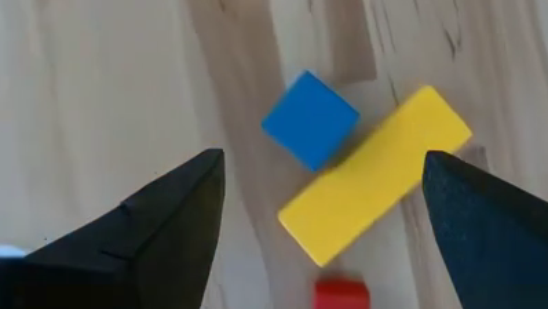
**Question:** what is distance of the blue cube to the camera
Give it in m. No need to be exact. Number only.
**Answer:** 0.19

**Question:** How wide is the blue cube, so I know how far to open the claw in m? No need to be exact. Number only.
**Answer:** 0.03

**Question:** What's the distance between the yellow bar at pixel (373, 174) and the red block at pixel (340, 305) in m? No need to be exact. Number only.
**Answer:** 0.06

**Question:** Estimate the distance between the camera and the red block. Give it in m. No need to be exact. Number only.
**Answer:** 0.20

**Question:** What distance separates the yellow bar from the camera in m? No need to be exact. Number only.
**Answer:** 0.20

